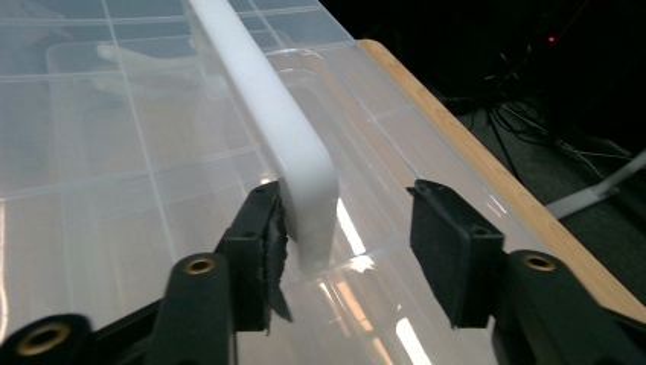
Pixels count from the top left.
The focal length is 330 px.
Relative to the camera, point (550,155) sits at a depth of 1.56 m.
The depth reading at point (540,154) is 1.56 m.
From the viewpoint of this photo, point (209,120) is 0.35 m away.
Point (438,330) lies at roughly 0.28 m from the camera.
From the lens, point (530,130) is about 1.66 m away.
